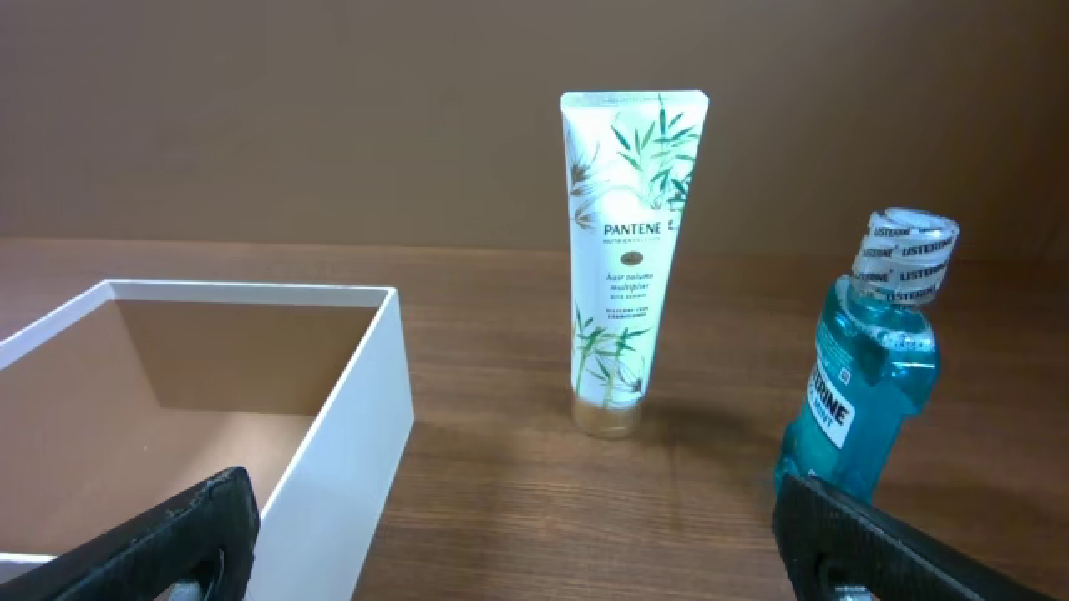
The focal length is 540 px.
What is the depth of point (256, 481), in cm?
32.4
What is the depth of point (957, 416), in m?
0.370
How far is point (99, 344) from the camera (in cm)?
32.7
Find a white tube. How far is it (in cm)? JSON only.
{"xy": [632, 131], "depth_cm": 27.8}
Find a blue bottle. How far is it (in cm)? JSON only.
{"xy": [874, 374], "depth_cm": 22.4}
